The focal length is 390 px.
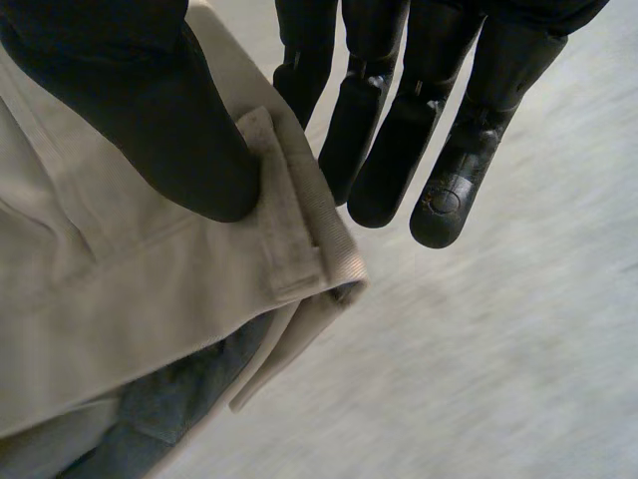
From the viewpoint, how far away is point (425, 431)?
1.704 feet

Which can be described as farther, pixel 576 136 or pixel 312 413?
pixel 576 136

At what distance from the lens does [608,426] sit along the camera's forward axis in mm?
533

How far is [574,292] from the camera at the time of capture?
578 mm

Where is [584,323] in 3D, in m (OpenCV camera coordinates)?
(0.393, 0.128, 0.567)

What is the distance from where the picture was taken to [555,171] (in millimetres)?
624

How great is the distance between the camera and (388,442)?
51.4cm

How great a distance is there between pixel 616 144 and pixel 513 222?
233 millimetres

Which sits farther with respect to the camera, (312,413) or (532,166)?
(532,166)

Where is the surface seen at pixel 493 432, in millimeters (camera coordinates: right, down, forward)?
(240, 264, 523)

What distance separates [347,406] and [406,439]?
0.288 ft

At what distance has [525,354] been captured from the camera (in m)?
0.553

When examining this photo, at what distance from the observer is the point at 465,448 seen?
516 millimetres

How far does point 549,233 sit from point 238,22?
594mm

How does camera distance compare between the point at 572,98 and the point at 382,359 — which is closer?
the point at 382,359

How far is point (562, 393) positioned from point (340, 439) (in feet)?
1.038

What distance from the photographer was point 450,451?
515 mm

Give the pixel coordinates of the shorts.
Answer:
(110, 299)
